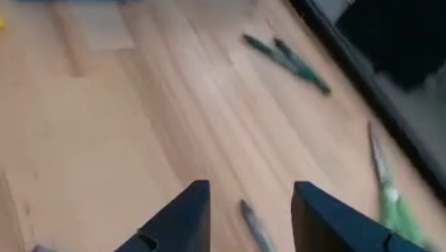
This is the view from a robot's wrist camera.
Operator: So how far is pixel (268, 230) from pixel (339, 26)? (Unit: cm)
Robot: 223.7
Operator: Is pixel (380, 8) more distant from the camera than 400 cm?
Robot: Nope.
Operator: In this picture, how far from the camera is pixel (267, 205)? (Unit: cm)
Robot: 32.3
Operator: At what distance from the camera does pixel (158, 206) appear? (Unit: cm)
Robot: 27.9
